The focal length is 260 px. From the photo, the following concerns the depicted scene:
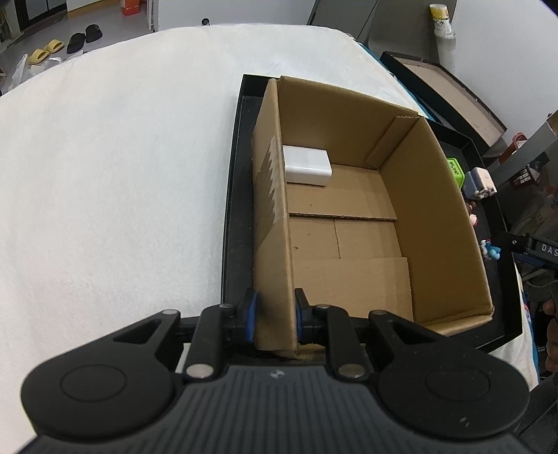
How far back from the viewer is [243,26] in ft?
1.349

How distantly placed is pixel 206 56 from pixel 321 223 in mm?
333

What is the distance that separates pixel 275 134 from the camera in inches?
6.07

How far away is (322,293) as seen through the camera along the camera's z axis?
8.36 inches

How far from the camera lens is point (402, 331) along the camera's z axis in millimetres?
79

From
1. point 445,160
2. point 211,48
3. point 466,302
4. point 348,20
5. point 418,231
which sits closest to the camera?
point 466,302

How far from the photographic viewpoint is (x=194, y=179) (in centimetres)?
24.3

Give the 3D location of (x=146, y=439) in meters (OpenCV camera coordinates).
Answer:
(-0.026, 0.041, 0.035)

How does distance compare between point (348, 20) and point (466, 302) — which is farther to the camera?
point (348, 20)

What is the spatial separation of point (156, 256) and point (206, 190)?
0.079 metres

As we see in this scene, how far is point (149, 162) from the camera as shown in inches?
9.49

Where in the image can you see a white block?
[306,167]

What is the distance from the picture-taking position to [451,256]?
0.182m

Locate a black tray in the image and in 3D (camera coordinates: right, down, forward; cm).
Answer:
(234, 210), at (-3.8, -2.2, 23.6)

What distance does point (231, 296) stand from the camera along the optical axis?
203 mm

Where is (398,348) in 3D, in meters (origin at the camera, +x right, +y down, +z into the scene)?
(0.036, 0.034, 0.065)

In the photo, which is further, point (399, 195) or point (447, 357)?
point (399, 195)

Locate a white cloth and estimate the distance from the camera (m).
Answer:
(105,175), 0.224 m

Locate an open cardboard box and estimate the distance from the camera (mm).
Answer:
(272, 244), 143 mm

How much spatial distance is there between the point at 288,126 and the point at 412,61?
688mm

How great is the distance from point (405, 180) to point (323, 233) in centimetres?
10.3
